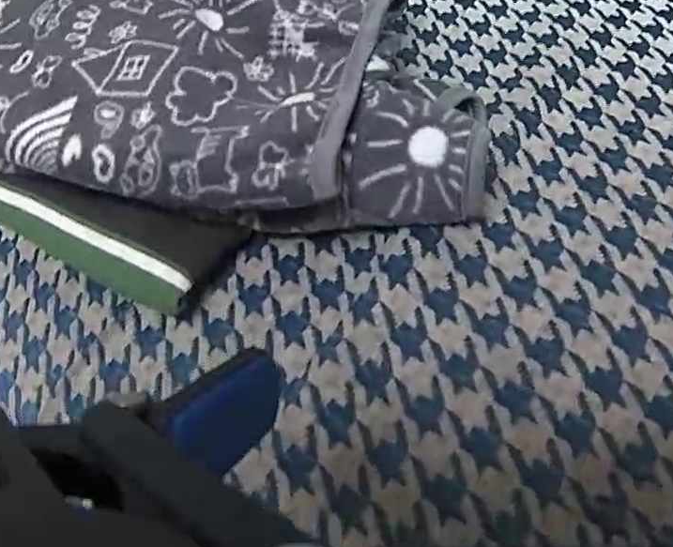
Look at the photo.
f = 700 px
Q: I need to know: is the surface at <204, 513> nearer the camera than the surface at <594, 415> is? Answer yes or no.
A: yes
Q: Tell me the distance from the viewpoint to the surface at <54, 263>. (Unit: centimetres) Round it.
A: 34
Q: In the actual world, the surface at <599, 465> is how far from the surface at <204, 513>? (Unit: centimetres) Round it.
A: 18
